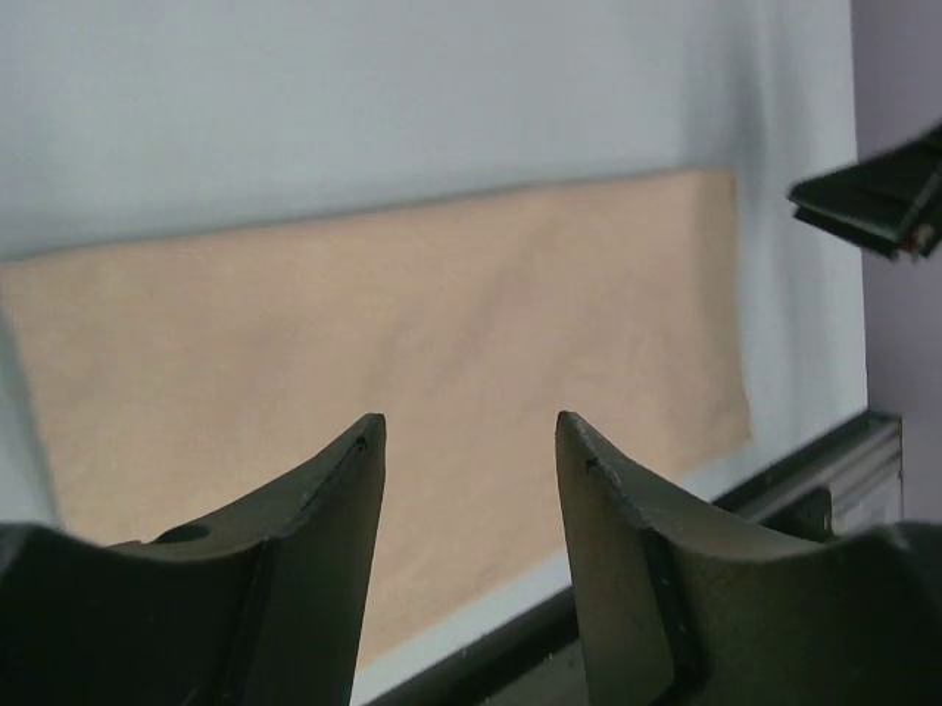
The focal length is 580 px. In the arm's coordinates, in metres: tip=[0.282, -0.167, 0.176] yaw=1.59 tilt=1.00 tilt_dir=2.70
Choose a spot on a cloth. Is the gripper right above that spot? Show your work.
Cloth: at (384, 339)
Spot straight below the gripper: (285, 386)
Error right in the picture ~ 0.054 m
Error up in the picture ~ 0.023 m
Picture right, in the arm's axes = (cos(yaw), sin(yaw)) = (cos(1.59), sin(1.59)) = (-0.019, 1.000)
Picture up, in the arm's axes = (-sin(yaw), cos(yaw)) = (-1.000, -0.019)
Move = error right * picture right + error up * picture up = 0.054 * (-0.019, 1.000) + 0.023 * (-1.000, -0.019) = (-0.024, 0.054) m
Goal = tip + move = (0.282, -0.167) + (-0.024, 0.054) = (0.258, -0.113) m
Length of the move = sqrt((-0.024)**2 + 0.054**2) = 0.059 m
Lined up (within 0.02 m)? 0.059 >= 0.02, so no
